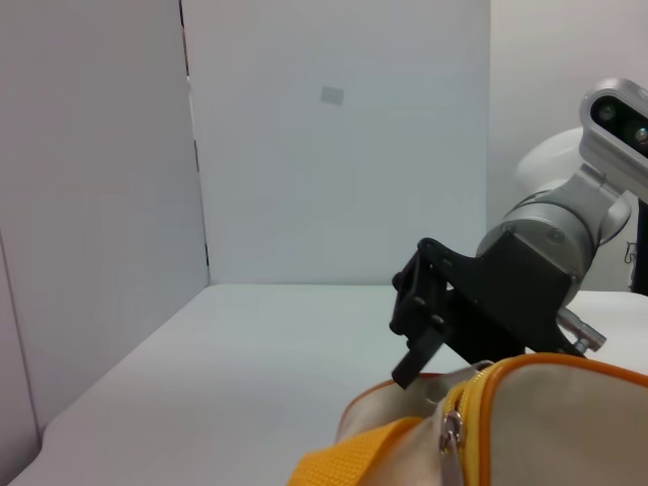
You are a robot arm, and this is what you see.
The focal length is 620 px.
camera to the spot at pixel (457, 79) distance pls
Give it in cm. No need to be exact. Answer: about 78 centimetres
Tell me if the spot at pixel (219, 273) is beyond 160 centimetres from the camera. Answer: no
Of the spot at pixel (396, 114) and the spot at pixel (38, 397), is the latter farther from the camera? Answer: no
dist the spot at pixel (38, 397) to the spot at pixel (411, 28) (cm)? No need to be exact. Answer: about 59 centimetres
Determine whether the spot at pixel (411, 28) is located at a distance greater than 40 centimetres from the camera. Answer: yes
So which is further, the spot at pixel (628, 28) or the spot at pixel (180, 148)? Answer: the spot at pixel (628, 28)
Length of the straight line joining the spot at pixel (219, 273) and the spot at pixel (628, 28) (cm)? No need to be exact. Answer: about 124 centimetres
